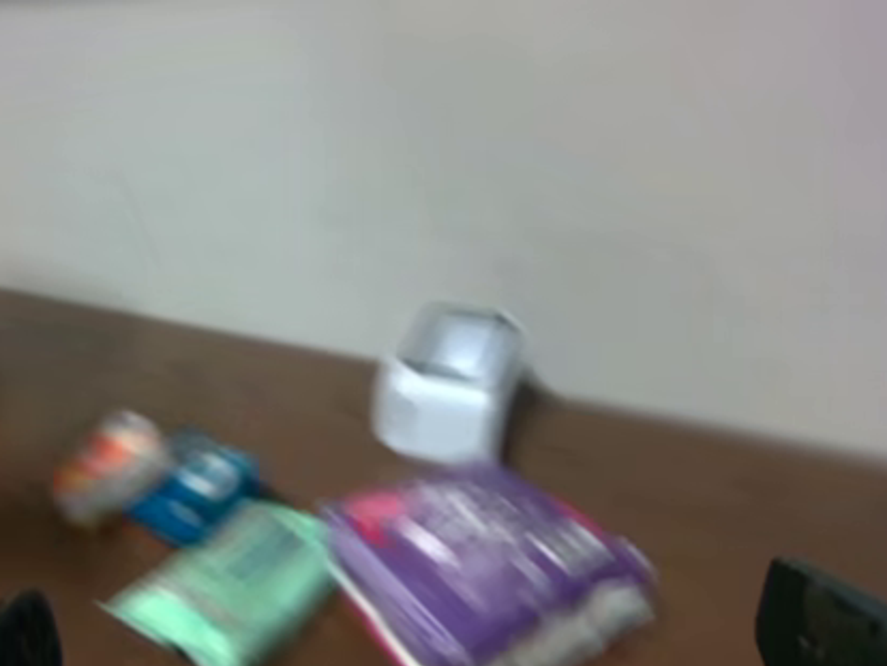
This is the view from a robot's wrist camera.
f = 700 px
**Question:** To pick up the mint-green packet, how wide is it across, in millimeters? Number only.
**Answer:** 69

